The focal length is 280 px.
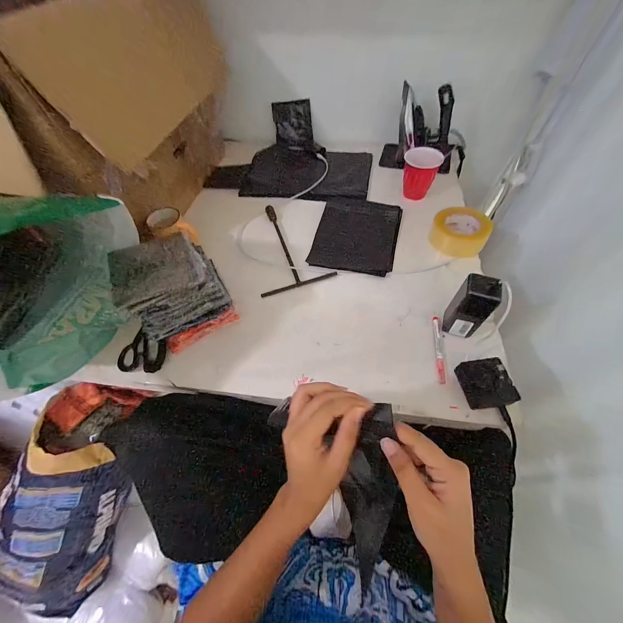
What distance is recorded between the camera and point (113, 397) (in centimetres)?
82.9

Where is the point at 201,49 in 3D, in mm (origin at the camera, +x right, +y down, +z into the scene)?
(-323, -770, 807)

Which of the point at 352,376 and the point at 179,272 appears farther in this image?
the point at 352,376

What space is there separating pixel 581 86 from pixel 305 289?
0.77 m

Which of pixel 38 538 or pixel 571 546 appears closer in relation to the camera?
pixel 571 546

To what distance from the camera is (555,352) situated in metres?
0.63

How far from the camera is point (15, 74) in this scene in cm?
39.6

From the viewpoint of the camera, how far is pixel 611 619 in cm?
44.2

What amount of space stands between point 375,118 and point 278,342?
102.5 cm

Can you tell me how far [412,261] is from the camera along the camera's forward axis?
657mm

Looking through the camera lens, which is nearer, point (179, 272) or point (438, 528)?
point (438, 528)

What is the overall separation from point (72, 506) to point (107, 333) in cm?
61.7

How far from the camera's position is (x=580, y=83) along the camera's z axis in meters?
0.62

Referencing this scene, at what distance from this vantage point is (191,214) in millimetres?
746

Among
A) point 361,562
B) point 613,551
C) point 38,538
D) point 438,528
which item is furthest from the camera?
point 38,538

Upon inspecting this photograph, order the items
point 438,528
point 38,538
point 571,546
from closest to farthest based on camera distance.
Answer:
point 438,528, point 571,546, point 38,538

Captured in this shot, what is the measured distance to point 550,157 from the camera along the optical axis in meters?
0.70

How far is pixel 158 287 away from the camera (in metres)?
0.42

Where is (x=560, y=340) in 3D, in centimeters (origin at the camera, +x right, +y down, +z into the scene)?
(56.5, 6.7, 62.4)

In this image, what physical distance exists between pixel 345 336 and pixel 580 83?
2.578 ft

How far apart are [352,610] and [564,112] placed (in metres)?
1.06

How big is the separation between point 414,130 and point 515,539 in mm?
1061

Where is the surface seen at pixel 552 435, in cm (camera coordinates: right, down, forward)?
(52.4, 26.9, 59.7)
